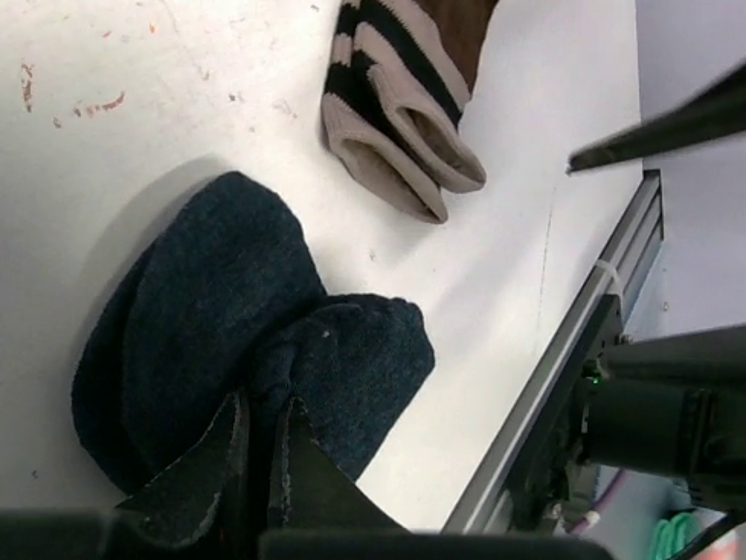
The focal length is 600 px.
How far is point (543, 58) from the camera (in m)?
0.316
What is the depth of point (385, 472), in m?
0.229
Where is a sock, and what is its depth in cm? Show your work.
Pixel: (226, 278)
Opposite edges: (83, 446), (289, 212)
Size in pixels = √((289 − 83)² + (446 − 212)²) = 312 px
Physical size ≈ 8.0 cm
Distance = focal length × physical size / size in pixels = 600 × 8.0 / 312 = 15.4 cm
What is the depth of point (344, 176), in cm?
19.4
